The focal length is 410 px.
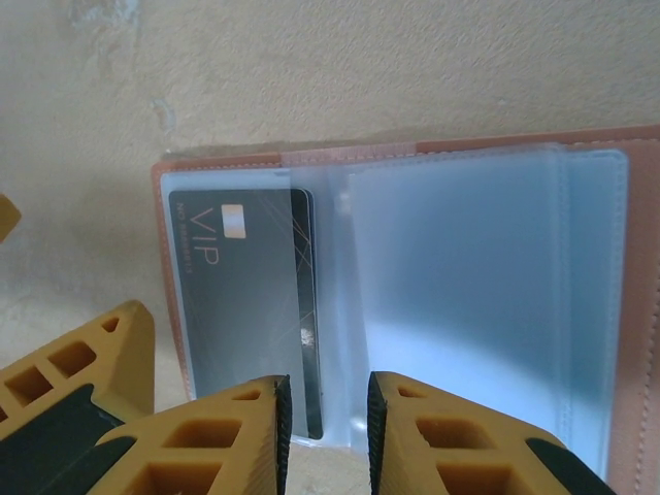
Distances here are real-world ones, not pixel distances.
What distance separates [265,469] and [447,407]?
0.033 meters

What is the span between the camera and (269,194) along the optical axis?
0.125 m

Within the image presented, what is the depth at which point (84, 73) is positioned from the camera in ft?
0.548

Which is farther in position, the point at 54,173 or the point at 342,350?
the point at 54,173

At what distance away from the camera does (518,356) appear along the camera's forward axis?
0.340ft

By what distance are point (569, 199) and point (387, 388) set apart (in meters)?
0.060

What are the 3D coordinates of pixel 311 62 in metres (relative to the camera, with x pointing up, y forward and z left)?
(0.055, 0.122, 0.005)

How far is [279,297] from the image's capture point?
132mm

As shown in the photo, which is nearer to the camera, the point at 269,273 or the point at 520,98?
the point at 520,98

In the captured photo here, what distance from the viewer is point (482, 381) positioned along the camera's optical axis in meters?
0.109

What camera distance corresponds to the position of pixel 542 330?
0.100 meters

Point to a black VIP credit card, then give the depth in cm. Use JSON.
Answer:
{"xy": [232, 299], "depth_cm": 14.0}

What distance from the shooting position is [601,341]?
9.6 centimetres

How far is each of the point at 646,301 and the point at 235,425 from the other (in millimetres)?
95

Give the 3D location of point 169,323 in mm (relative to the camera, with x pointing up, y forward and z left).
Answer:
(-34, 175, 68)

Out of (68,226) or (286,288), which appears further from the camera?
(68,226)

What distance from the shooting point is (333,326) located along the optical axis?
0.423 feet
